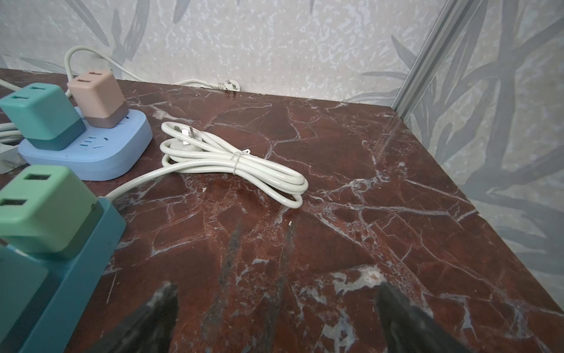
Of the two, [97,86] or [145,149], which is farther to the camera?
[145,149]

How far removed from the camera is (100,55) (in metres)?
0.375

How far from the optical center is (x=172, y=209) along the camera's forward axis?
205mm

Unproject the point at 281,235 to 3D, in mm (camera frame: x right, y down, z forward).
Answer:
(7, 53, 198)

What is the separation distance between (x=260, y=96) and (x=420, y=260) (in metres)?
0.342

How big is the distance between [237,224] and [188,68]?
0.345m

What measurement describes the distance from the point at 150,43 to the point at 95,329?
41.8 centimetres

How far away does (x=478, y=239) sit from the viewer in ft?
0.734

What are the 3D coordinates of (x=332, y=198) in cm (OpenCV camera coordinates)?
(6.9, 2.4, 23.8)

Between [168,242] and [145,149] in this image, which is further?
[145,149]

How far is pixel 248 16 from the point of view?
0.349 metres

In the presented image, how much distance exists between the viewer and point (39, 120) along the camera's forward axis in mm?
177

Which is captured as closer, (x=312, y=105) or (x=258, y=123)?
(x=258, y=123)

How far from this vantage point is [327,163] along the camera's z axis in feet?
0.916

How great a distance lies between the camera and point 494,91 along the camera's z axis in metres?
0.291

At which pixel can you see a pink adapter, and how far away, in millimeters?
(97, 98), 206 millimeters

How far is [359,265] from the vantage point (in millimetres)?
188

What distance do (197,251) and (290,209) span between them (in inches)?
3.98

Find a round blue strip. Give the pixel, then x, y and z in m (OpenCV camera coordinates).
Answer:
[106, 153], at (-0.173, -0.024, 0.205)
